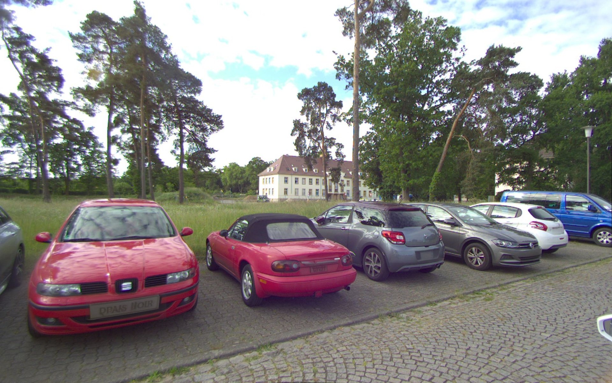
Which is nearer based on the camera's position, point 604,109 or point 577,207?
point 577,207

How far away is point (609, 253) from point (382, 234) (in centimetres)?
880

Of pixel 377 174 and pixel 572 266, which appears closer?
pixel 572 266

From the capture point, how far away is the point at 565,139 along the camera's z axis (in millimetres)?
52529

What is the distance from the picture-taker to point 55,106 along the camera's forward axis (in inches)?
1734

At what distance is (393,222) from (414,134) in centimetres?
4260

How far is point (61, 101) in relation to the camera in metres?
42.2

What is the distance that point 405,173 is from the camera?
150ft

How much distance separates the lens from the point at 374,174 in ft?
249

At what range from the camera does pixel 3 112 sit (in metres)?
71.7

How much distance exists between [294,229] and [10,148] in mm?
96428

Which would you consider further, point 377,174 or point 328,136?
point 377,174

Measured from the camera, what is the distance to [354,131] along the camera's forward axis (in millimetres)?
21817

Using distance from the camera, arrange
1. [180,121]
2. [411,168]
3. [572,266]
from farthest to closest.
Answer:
[411,168] > [180,121] > [572,266]

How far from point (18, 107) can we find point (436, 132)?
91620 mm

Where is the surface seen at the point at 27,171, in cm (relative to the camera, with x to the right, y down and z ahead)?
(-7110, -547, 7947)

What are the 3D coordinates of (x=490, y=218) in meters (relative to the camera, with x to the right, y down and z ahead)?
(4.83, 0.64, 8.34)

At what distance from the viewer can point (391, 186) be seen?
6862cm

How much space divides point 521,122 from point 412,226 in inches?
2145

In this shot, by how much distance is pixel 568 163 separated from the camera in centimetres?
4328

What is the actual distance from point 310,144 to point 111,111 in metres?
30.9

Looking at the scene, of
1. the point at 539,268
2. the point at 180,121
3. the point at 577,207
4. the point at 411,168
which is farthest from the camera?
the point at 411,168

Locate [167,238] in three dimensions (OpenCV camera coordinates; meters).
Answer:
(-1.92, 0.58, 4.26)
